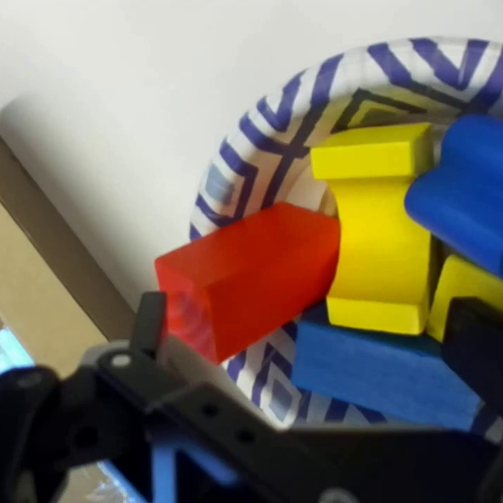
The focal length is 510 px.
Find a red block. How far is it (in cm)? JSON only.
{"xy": [245, 276], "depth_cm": 16.8}
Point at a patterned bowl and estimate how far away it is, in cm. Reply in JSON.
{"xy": [418, 79], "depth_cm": 14.2}
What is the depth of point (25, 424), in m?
0.09
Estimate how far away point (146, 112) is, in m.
0.24
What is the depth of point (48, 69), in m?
0.27
